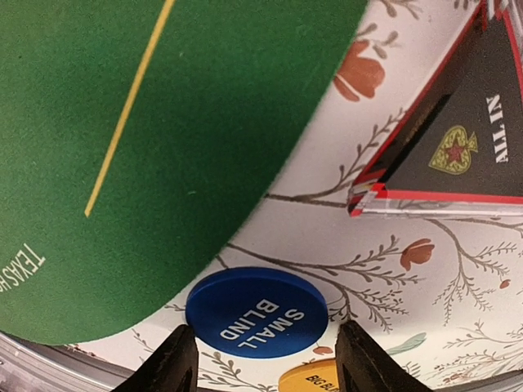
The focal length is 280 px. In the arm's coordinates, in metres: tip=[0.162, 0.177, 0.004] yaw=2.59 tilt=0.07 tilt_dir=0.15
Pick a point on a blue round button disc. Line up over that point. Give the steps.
Blue round button disc: pixel (249, 312)
Where the gripper would land: (266, 336)
Error right in the picture ≈ -0.005 m
Error up in the picture ≈ 0.018 m
Picture right, in the arm's axes = (cos(yaw), sin(yaw)) = (cos(2.59), sin(2.59)) = (-0.852, 0.524)
Picture up, in the arm's axes = (-sin(yaw), cos(yaw)) = (-0.524, -0.852)
Move = error right · picture right + error up · picture up = -0.005 · (-0.852, 0.524) + 0.018 · (-0.524, -0.852) = (-0.005, -0.018) m
Target = tip + move = (0.162, 0.177) + (-0.005, -0.018) = (0.157, 0.159) m
Length of the move = √((-0.005)² + (-0.018)²) = 0.019 m
Already lined up (within 0.02 m)? 0.019 < 0.02, so yes
